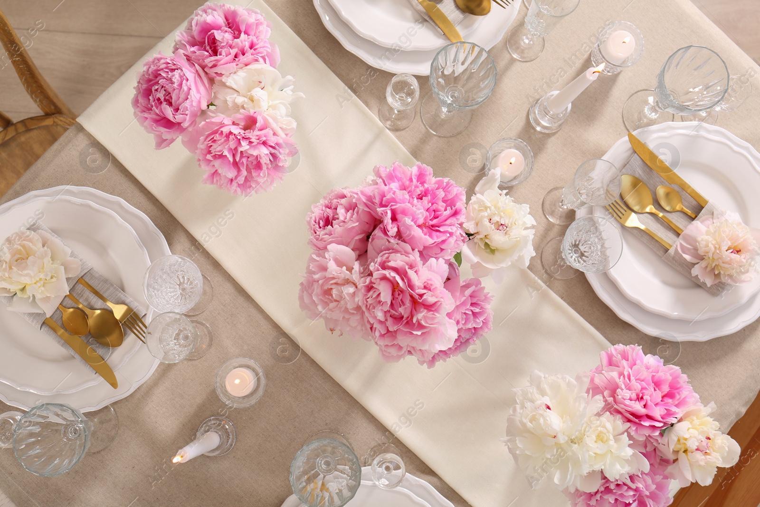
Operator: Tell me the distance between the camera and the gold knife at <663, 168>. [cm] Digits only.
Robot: 76.7
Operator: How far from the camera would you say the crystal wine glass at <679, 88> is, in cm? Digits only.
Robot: 81.9
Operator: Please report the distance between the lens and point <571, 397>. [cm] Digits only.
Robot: 62.7
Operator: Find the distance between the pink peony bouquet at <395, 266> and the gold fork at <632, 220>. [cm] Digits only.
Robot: 39.7
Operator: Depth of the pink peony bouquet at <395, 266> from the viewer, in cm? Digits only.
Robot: 52.7
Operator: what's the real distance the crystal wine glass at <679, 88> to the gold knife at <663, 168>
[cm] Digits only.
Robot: 13.8
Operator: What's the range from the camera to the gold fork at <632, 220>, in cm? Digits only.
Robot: 76.4
